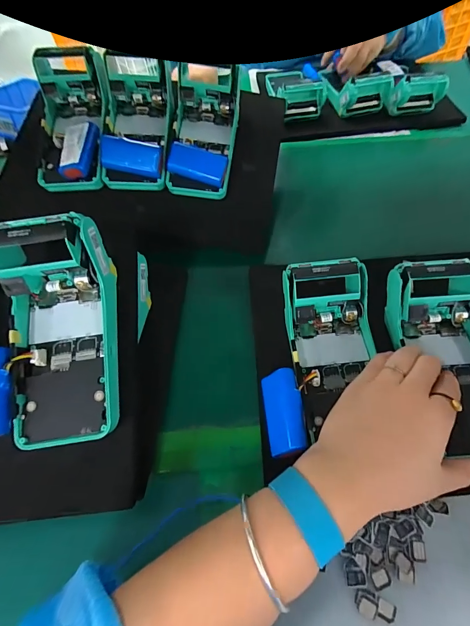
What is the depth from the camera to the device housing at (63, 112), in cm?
40.3
